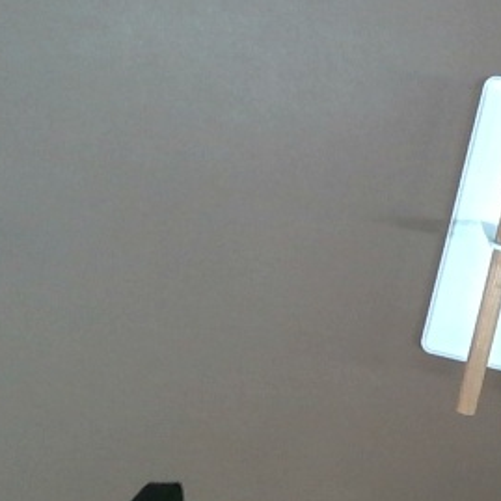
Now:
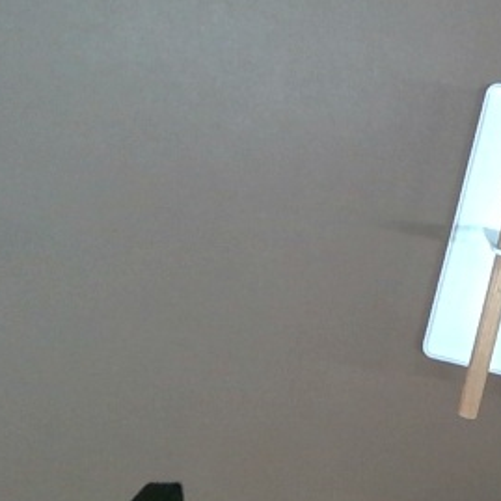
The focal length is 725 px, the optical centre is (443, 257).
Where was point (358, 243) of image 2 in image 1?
[355, 238]
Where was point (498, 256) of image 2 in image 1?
[496, 250]
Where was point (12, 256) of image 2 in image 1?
[6, 253]
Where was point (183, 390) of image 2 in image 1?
[180, 387]
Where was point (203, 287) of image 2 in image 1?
[199, 284]
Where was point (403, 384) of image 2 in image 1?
[401, 380]
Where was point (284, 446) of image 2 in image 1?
[281, 443]
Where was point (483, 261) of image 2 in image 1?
[481, 256]
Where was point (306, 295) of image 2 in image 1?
[303, 291]
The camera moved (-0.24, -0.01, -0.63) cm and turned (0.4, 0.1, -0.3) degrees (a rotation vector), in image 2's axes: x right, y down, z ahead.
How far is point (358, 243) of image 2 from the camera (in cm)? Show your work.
Match in image 1: (355, 238)
Lens distortion: small
Corrected for the turn = (355, 238) rotated by (-0.4, -0.1, 0.3) degrees = (354, 243)
Parallax in x = 354 - 358 = -4 px, too small to triangulate
Depth ≈ 62.3 cm
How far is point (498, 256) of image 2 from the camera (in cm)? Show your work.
Match in image 1: (496, 250)
Lens distortion: small
Corrected for the turn = (496, 250) rotated by (-0.4, -0.1, 0.3) degrees = (495, 255)
Parallax in x = 495 - 498 = -3 px, too small to triangulate
Depth ≈ 49.9 cm
